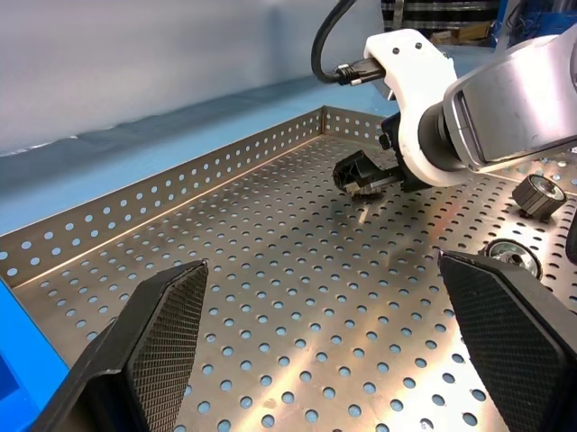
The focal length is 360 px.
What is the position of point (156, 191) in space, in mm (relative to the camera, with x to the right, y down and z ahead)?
(-119, -26, 322)

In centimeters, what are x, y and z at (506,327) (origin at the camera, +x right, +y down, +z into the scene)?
(4.5, 2.2, 7.4)

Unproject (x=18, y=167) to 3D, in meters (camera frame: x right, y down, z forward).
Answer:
(-0.325, -0.063, 0.425)

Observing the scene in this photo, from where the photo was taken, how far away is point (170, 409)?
0.252ft

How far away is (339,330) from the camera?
8.38 inches

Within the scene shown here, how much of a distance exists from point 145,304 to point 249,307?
16.3 centimetres

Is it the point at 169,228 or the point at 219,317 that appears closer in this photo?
the point at 219,317

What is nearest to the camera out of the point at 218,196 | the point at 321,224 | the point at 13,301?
the point at 13,301

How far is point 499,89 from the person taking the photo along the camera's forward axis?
6.74 inches

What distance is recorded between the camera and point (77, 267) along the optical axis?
269 mm

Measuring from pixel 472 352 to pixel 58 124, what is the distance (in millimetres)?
569

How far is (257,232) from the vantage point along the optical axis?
30.1 centimetres

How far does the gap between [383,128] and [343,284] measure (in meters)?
0.13

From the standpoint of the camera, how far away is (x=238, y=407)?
17.5 cm

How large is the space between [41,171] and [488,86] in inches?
18.03

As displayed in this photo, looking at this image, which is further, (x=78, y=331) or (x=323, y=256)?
(x=323, y=256)

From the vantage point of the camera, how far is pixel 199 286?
3.92 inches

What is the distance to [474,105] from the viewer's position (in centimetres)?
18.4

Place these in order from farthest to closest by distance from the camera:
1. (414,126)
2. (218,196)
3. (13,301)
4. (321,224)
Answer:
(218,196) → (321,224) → (414,126) → (13,301)

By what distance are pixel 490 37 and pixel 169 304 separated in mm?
1328

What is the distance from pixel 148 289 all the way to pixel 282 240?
0.697 ft

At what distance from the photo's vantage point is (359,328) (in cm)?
21.4
